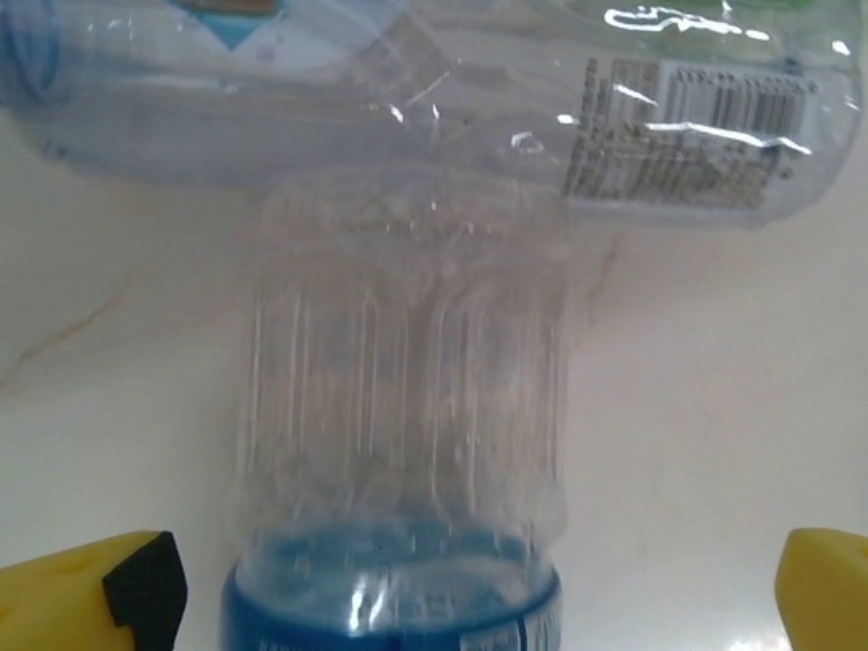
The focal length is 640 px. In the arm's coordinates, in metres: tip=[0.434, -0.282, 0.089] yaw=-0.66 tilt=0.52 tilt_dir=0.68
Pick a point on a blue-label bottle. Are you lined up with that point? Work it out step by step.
Blue-label bottle: at (395, 426)
Going straight down, the gripper lands at: (463, 527)
Offset right in the image ~ -0.012 m
Offset up in the image ~ 0.014 m
Image right, in the arm's axes = (cos(yaw), sin(yaw)) = (cos(-0.66), sin(-0.66)) = (0.790, -0.613)
Image up, in the arm's axes = (-sin(yaw), cos(yaw)) = (0.613, 0.790)
Move = offset right * image right + offset up * image up = -0.012 * (0.790, -0.613) + 0.014 * (0.613, 0.790) = (-0.001, 0.018) m
Goal = tip + move = (0.434, -0.282) + (-0.001, 0.018) = (0.433, -0.264) m
Distance to move = sqrt((-0.001)**2 + 0.018**2) = 0.018 m
Lined up (within 0.02 m)? 0.018 < 0.02, so yes
